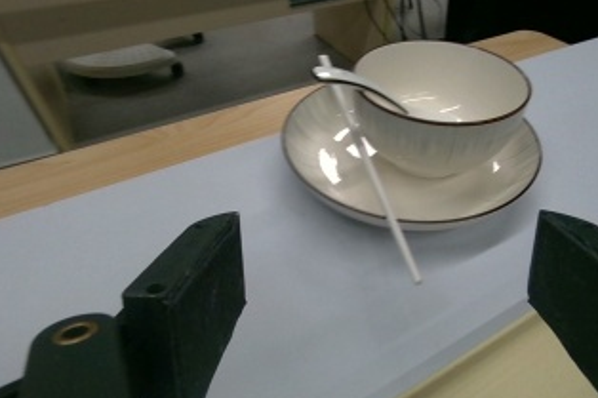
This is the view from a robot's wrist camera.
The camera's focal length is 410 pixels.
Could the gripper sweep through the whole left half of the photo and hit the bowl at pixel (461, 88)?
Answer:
no
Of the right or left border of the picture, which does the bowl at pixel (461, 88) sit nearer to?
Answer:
right
